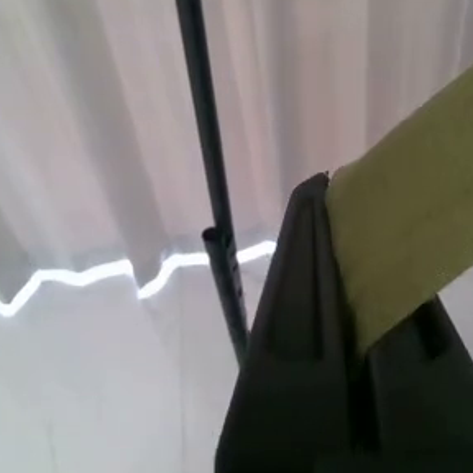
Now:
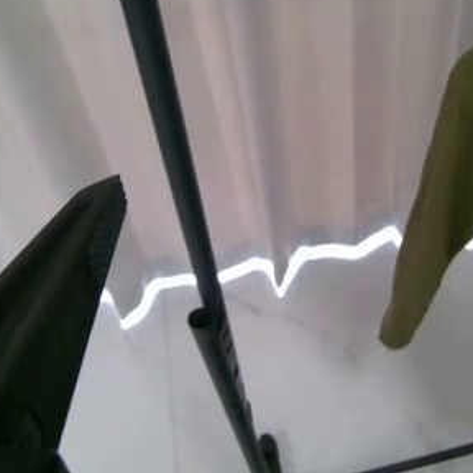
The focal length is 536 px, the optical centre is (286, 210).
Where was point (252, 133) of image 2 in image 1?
[270, 115]
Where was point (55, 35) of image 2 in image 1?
[99, 15]
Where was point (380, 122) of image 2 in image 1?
[390, 112]
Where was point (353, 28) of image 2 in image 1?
[367, 22]
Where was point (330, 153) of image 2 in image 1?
[343, 140]
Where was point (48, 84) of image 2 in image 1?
[90, 59]
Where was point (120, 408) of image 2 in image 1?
[135, 364]
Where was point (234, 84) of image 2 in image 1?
[256, 68]
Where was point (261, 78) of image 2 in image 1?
[282, 63]
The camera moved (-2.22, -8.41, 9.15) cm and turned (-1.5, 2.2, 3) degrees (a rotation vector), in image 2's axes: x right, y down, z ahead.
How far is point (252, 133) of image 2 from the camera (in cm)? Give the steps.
In image 1: (270, 115)
Lens distortion: small
With the camera's turn undone = (270, 115) rotated by (1.5, -2.2, -3) degrees = (244, 102)
Disparity in y = 102 − 133 = -31 px
Pixels from centre = 102 − 210 = -108 px
Depth = (focal length × move down − pixels from centre × move ahead) / disparity = (536 × (-8.41) − (-108) × 9.15) / (-31) = (-4507.76 − (-988.2)) / (-31) = -3519.56 / (-31) = 113.5 cm
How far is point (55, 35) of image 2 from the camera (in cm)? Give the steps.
In image 1: (99, 15)
Lens distortion: small
With the camera's turn undone = (99, 15) rotated by (1.5, -2.2, -3) degrees = (63, 7)
Disparity in y = 7 − 35 = -28 px
Pixels from centre = 7 − 210 = -203 px
Depth = (focal length × move down − pixels from centre × move ahead) / disparity = (536 × (-8.41) − (-203) × 9.15) / (-28) = (-4507.76 − (-1857.45)) / (-28) = -2650.31 / (-28) = 94.7 cm
